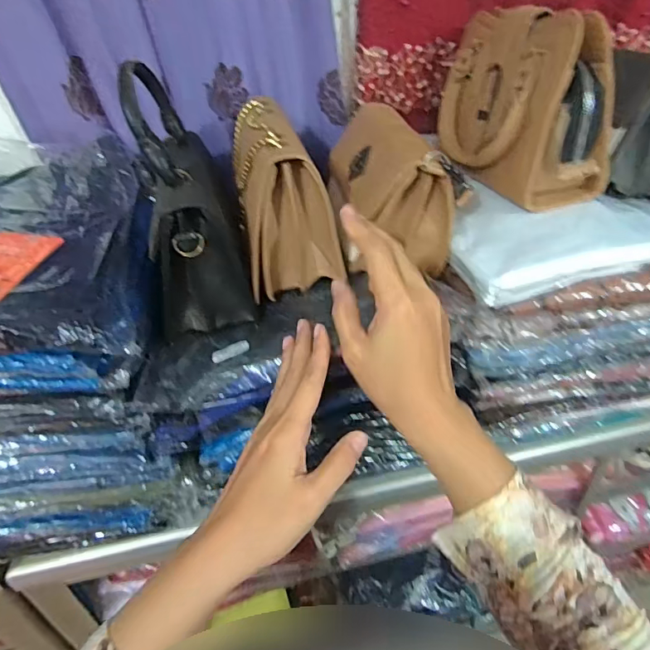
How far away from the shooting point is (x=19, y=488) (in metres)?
0.41

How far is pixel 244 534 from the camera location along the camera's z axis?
280 millimetres

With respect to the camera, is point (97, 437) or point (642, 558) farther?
point (642, 558)

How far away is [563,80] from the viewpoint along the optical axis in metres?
0.41

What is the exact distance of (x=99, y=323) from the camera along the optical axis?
1.195ft

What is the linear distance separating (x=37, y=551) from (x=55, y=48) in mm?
520

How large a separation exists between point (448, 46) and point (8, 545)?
0.73 meters

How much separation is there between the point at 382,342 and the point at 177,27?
1.450ft

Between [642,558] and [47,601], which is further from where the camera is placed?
[642,558]

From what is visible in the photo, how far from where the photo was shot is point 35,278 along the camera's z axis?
0.37 metres

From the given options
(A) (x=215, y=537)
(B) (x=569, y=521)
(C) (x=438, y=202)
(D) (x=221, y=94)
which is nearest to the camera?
(A) (x=215, y=537)

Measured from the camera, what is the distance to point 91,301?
14.69 inches

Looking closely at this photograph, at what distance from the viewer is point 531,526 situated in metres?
0.30

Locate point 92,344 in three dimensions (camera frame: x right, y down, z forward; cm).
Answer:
(-16.7, 1.5, 34.8)

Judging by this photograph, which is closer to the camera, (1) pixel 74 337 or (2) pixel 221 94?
(1) pixel 74 337

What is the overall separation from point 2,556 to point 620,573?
1167 mm

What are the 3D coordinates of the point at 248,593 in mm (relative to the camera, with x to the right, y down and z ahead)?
(-97, 348, 604)

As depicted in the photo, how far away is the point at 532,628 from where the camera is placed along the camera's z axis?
30.5cm

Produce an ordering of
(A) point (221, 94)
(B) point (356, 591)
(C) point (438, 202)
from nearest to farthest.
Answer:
(C) point (438, 202) → (A) point (221, 94) → (B) point (356, 591)

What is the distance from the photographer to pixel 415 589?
2.442 feet

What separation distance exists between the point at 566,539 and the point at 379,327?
0.19 metres

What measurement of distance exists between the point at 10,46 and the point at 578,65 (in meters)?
0.57

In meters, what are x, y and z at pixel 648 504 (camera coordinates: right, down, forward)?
(0.618, 0.343, 0.865)
